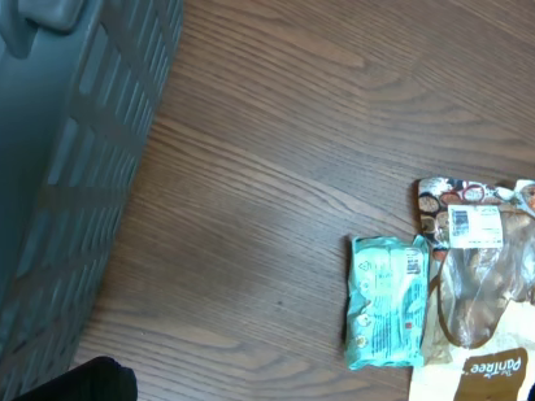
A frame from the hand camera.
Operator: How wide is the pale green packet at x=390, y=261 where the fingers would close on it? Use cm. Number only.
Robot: 6.9
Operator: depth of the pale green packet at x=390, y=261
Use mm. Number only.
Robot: 382
